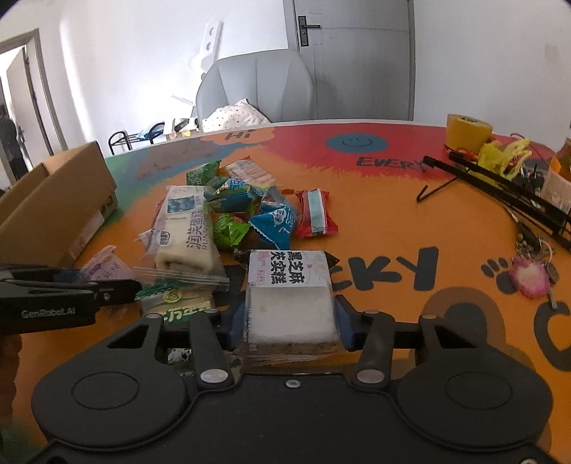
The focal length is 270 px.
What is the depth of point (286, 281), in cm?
13.7
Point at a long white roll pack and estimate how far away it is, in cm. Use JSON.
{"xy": [187, 228], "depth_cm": 18.3}
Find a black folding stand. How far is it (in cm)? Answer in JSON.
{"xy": [482, 188], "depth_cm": 25.2}
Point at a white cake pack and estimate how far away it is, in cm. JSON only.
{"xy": [291, 299], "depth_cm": 12.8}
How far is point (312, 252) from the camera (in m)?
0.152
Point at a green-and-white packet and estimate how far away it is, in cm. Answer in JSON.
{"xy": [178, 303], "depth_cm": 15.7}
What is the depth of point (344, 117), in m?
1.827
